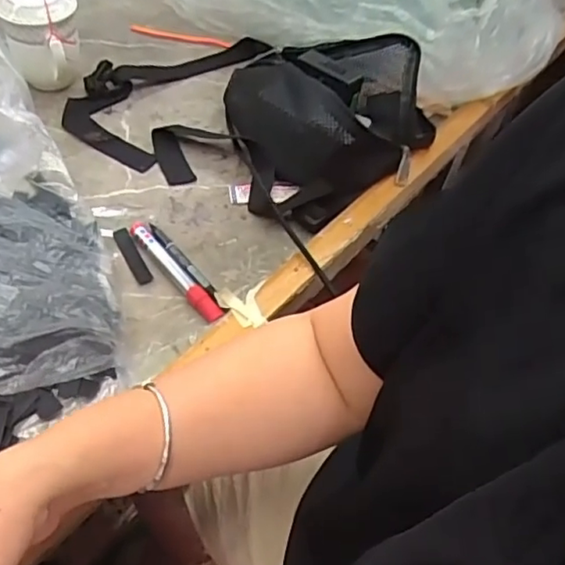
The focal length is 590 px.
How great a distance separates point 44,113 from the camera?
67.3 cm

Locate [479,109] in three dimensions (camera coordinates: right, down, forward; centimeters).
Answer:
(24.3, -21.5, 76.1)

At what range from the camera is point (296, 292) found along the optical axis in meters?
0.53

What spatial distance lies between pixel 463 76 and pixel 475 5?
3.38 inches

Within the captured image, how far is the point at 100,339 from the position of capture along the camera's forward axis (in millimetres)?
464

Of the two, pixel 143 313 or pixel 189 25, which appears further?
pixel 189 25

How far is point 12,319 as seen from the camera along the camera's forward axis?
475 mm

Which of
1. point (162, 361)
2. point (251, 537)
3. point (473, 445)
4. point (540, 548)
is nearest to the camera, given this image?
point (540, 548)

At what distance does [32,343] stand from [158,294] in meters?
0.12

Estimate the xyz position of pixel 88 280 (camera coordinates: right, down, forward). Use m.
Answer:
(-0.167, -0.001, 0.499)

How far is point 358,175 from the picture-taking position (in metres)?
0.65

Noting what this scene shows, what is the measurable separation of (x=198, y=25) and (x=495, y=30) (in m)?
0.43

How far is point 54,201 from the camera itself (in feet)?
1.87

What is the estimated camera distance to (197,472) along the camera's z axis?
1.163 feet

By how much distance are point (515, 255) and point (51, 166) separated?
1.546ft

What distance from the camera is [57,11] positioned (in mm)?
670

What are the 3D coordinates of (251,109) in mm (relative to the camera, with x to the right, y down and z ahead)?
(-37, -197, 681)

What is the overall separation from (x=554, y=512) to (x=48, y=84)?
2.290 ft

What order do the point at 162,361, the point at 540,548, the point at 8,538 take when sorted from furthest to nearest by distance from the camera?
the point at 162,361 > the point at 8,538 > the point at 540,548

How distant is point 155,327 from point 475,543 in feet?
1.11

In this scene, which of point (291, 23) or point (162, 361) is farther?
point (291, 23)

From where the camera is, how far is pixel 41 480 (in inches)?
11.41
